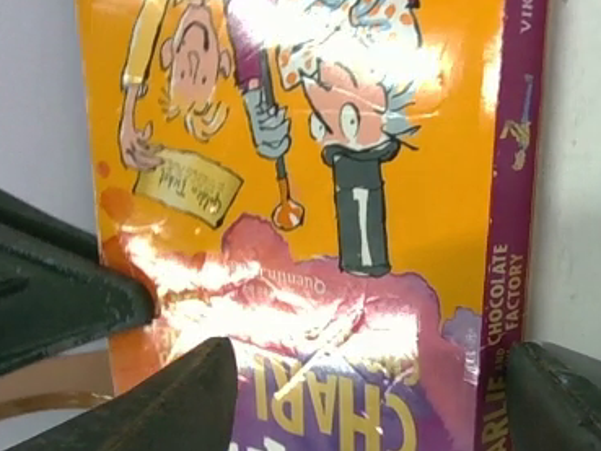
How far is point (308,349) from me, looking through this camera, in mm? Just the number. 176
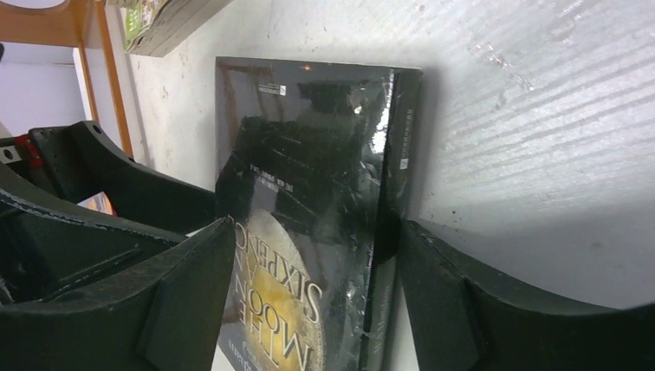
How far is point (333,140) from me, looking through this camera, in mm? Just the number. 150
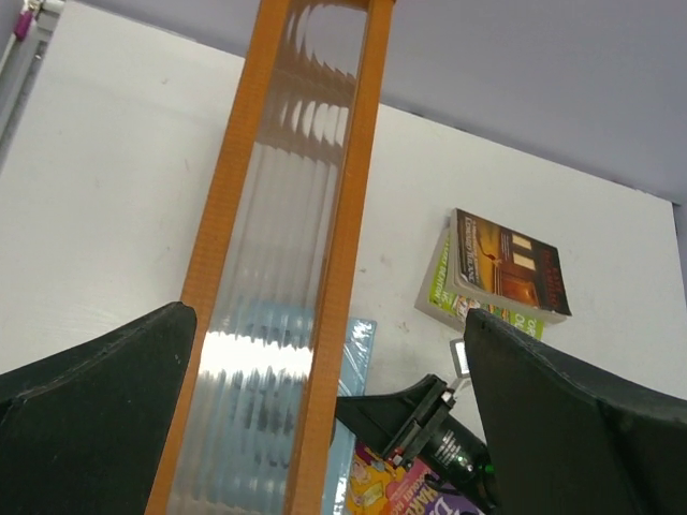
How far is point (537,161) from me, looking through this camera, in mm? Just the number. 826
